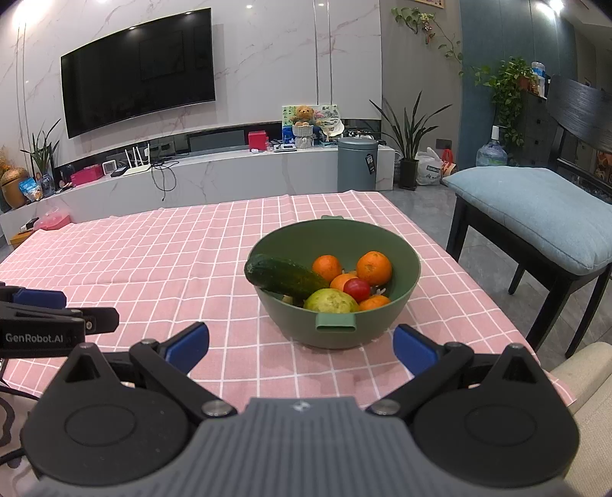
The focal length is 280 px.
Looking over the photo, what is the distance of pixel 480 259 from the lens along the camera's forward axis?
1185 mm

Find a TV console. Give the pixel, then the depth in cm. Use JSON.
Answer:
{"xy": [230, 172], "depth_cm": 176.1}

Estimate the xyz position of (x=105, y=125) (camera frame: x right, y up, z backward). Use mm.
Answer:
(-1491, 988, -1615)

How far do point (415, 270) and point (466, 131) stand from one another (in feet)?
8.098

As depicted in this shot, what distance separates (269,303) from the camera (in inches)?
10.62

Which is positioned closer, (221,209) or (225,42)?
(221,209)

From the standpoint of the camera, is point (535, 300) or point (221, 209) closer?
point (221, 209)

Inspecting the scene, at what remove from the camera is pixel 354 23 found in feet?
5.045

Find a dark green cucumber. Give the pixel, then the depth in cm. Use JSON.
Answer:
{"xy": [287, 277], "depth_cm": 29.1}

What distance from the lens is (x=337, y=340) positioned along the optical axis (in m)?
0.271

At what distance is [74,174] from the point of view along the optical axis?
1664 mm

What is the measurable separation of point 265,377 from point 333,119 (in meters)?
1.951

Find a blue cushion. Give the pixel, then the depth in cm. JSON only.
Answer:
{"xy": [536, 214], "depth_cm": 39.8}

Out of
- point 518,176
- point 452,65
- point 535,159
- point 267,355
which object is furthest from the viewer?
point 535,159

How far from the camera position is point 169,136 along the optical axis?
5.873 feet

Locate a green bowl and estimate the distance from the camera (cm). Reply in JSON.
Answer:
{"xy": [375, 324], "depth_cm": 26.1}

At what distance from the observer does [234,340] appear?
322 mm

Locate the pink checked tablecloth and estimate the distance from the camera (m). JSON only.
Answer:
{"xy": [153, 268], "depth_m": 0.461}

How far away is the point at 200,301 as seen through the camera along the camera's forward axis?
1.261 ft

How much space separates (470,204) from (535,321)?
32.2cm

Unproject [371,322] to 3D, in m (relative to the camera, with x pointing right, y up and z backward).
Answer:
(0.063, -0.061, -0.255)

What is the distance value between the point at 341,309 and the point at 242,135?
1957 millimetres

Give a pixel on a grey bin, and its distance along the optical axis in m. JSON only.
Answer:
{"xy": [358, 164], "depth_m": 1.623}
